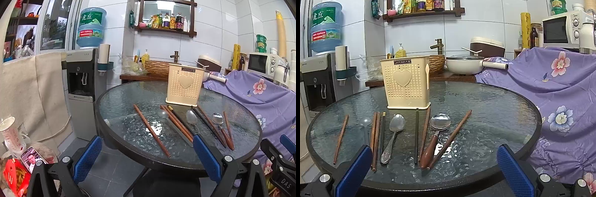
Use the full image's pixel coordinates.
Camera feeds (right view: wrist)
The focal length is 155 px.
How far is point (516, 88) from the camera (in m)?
0.832
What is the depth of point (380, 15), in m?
1.113
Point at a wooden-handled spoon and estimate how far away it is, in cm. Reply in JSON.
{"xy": [435, 139], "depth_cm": 28.0}
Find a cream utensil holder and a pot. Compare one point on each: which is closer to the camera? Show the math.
Cream utensil holder: pixel (407, 82), depth ≈ 44.0 cm
Pot: pixel (464, 64), depth ≈ 99.1 cm
Depths: 44.0 < 99.1
Answer: cream utensil holder
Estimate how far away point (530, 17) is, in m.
1.155
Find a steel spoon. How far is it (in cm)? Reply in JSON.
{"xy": [395, 130], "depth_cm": 32.9}
